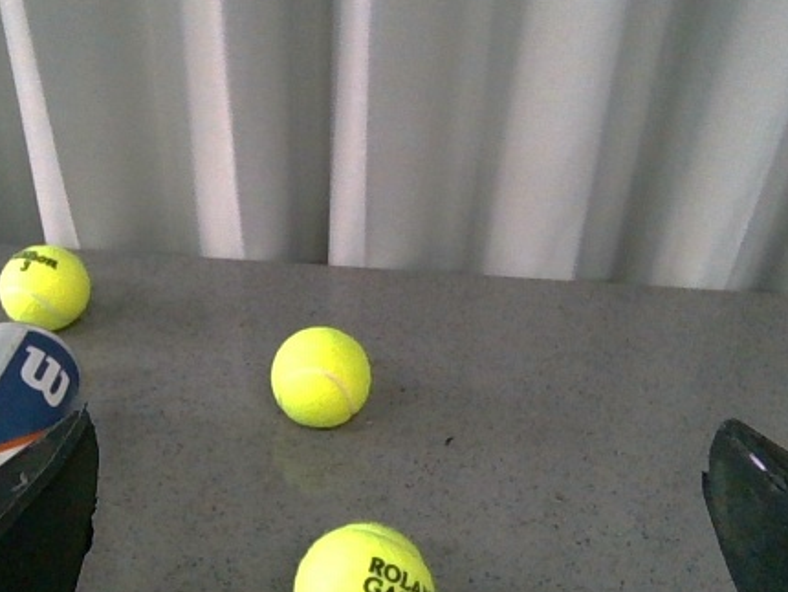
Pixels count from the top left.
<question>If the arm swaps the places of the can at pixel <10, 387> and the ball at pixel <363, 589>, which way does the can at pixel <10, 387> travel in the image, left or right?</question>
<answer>Right</answer>
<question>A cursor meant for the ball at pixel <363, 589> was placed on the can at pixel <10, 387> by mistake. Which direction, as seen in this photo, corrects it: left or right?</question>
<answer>Right</answer>
